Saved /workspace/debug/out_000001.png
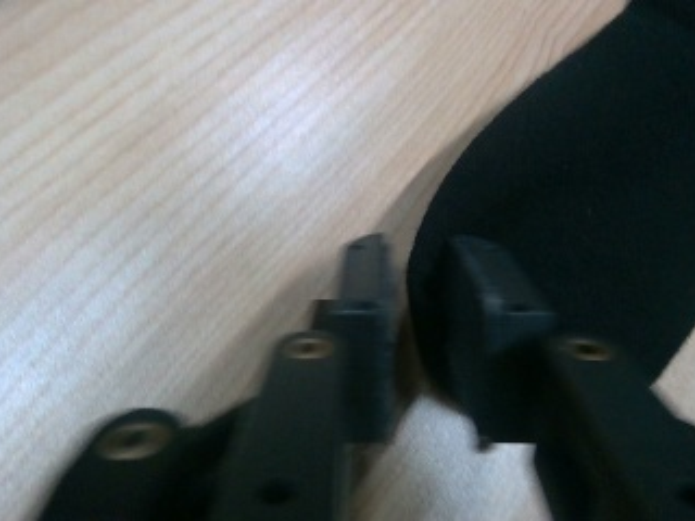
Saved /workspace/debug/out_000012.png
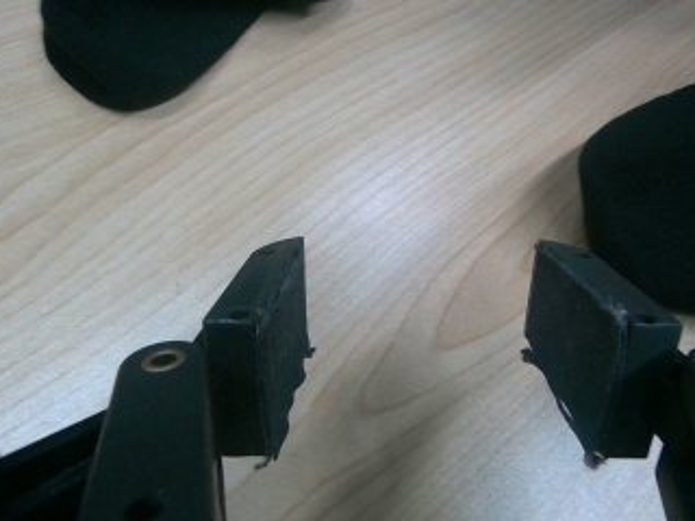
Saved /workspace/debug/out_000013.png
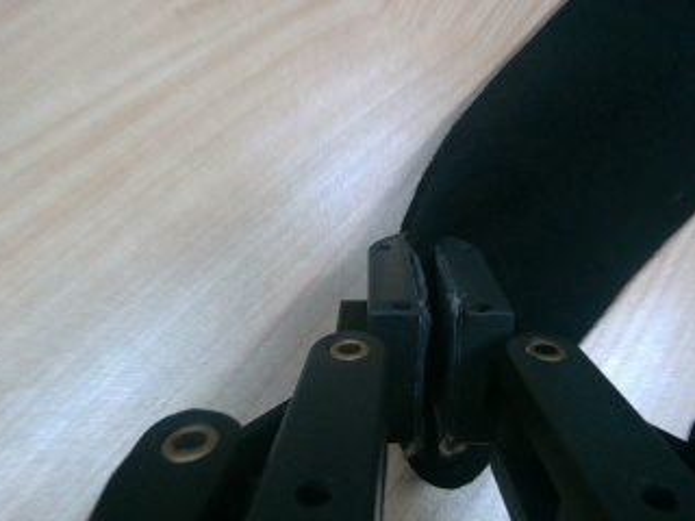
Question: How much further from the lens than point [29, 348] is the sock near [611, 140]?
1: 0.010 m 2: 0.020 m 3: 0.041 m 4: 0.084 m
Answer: 2

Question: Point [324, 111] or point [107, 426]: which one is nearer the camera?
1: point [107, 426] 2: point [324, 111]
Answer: 1

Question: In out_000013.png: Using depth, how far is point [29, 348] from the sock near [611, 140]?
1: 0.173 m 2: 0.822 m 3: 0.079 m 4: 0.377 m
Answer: 1

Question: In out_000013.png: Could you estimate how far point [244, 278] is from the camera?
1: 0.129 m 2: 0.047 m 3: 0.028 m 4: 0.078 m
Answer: 1

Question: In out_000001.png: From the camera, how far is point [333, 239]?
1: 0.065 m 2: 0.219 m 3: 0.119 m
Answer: 3

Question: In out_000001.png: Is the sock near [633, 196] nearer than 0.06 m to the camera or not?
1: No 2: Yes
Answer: 1

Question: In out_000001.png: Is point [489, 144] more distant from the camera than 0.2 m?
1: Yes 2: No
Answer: 2

